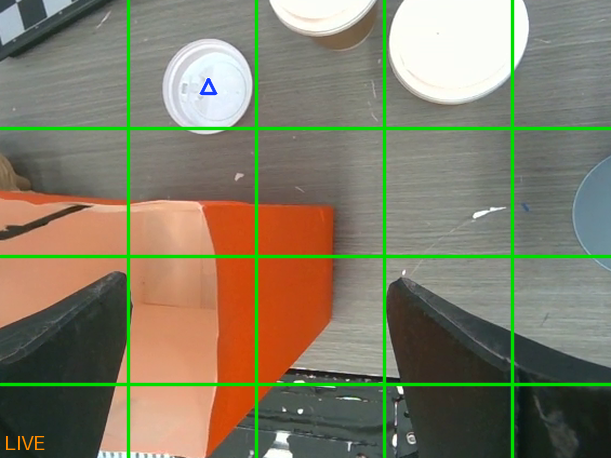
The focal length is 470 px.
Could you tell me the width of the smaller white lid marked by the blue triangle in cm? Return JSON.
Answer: {"answer_cm": 9.5}
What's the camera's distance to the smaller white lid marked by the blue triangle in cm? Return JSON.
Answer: {"answer_cm": 47.2}
